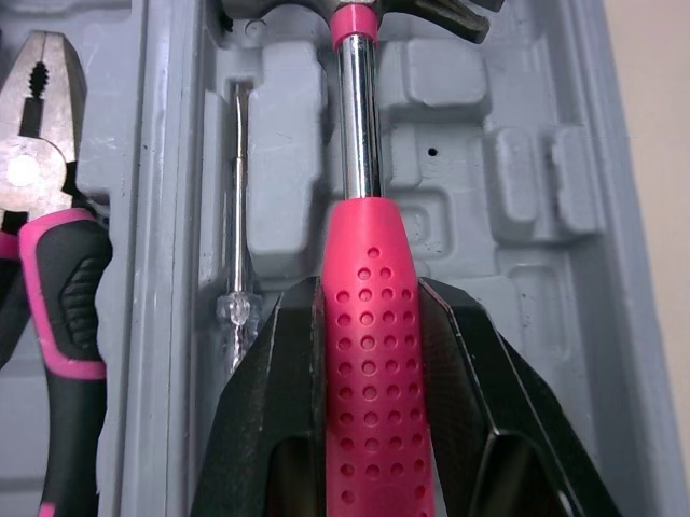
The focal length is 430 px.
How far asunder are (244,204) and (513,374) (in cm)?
8.0

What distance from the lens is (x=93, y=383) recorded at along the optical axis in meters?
0.103

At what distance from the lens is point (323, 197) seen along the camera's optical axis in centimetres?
11.5

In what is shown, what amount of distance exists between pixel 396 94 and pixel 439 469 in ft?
0.300

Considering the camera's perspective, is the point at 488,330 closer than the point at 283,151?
Yes

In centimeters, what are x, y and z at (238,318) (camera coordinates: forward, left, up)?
(11.0, 2.8, -1.6)

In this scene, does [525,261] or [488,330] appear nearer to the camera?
[488,330]

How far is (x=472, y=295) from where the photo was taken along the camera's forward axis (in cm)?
10.4

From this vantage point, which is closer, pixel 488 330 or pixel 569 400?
pixel 488 330

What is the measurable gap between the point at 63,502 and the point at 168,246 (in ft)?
0.211

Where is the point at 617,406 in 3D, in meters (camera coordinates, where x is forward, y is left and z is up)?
(0.101, -0.066, -0.036)

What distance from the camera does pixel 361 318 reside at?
0.285ft

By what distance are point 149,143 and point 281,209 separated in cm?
4.1

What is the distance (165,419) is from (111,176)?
2.52 inches

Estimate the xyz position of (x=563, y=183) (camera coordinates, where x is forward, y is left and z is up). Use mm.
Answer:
(111, -57, 20)

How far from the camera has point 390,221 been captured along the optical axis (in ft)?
0.319

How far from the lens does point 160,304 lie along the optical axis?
0.344 feet

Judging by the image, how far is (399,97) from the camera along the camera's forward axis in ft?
0.375

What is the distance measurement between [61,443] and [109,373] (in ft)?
0.066

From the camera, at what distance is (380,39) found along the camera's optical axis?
0.124 m

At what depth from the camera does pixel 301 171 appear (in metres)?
0.113
